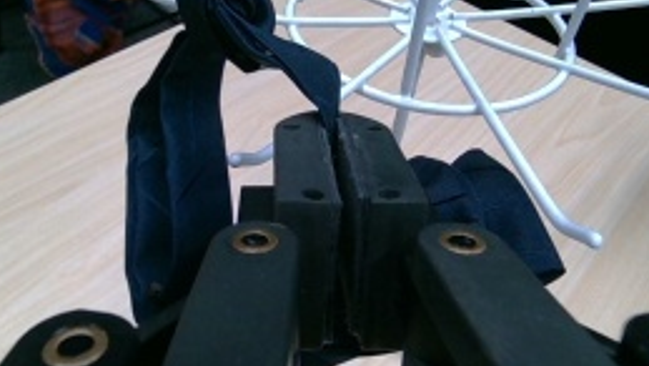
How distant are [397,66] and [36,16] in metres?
0.758

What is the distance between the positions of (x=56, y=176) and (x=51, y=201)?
0.023m

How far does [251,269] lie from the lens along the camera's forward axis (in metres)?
0.072

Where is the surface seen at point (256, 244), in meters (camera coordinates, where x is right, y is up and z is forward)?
(-0.010, -0.009, 0.078)

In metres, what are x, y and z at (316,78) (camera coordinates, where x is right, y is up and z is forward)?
(-0.002, 0.023, 0.118)

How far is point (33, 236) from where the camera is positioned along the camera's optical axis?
1.144 ft

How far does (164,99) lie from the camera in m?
0.116

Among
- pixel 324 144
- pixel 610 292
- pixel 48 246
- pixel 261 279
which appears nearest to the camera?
pixel 261 279

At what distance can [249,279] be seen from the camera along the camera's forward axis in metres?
0.069

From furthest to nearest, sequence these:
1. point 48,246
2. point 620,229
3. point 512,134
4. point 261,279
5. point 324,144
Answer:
1. point 512,134
2. point 620,229
3. point 48,246
4. point 324,144
5. point 261,279

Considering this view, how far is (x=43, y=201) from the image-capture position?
0.368 meters

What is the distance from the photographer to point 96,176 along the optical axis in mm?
388

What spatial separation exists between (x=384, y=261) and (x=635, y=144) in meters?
0.477

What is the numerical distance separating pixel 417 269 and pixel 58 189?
0.361m

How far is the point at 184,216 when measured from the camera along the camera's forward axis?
0.366 feet

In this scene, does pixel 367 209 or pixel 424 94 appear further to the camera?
pixel 424 94

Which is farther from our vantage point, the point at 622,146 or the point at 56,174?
the point at 622,146

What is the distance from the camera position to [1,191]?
1.208ft

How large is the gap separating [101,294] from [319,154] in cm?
27.4

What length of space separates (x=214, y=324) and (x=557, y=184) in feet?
1.397

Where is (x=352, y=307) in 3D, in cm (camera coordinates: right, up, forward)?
(0.4, -2.0, 9.0)

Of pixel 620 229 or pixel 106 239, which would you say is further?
pixel 620 229

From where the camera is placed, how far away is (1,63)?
1.359 meters
